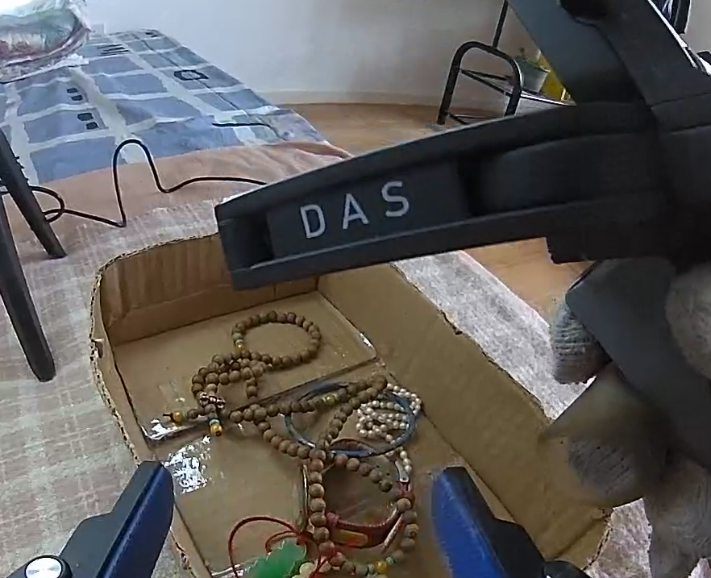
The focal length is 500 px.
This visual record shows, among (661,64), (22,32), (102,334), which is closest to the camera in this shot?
(661,64)

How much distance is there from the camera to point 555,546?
0.726ft

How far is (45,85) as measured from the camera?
2.454ft

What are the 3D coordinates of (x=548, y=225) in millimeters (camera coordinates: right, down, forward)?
(31, -11, 74)

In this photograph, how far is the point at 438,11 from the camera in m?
1.84

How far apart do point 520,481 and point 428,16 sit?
2.03m

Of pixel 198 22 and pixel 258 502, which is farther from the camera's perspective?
pixel 198 22

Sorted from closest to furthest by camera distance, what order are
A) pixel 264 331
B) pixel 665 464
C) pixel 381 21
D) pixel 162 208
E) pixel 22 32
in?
1. pixel 665 464
2. pixel 264 331
3. pixel 162 208
4. pixel 22 32
5. pixel 381 21

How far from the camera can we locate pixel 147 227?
400 millimetres

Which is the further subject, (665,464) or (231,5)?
(231,5)

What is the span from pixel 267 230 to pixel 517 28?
2.10m

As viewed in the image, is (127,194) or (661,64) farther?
(127,194)

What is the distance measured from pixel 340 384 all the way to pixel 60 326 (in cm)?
19.3

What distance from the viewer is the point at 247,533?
0.695 ft

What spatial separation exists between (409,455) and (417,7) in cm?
197.6

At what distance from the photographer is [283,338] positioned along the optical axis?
0.32 m

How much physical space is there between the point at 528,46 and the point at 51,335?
2122 mm

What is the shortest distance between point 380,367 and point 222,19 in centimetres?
153.4

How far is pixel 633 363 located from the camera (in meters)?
0.09

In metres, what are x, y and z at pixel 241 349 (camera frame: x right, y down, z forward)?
(-0.069, 0.036, 0.294)

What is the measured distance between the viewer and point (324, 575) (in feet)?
0.65

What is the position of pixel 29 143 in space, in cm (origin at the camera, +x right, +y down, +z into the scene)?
(-43.3, -21.4, 55.2)

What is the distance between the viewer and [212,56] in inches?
59.14
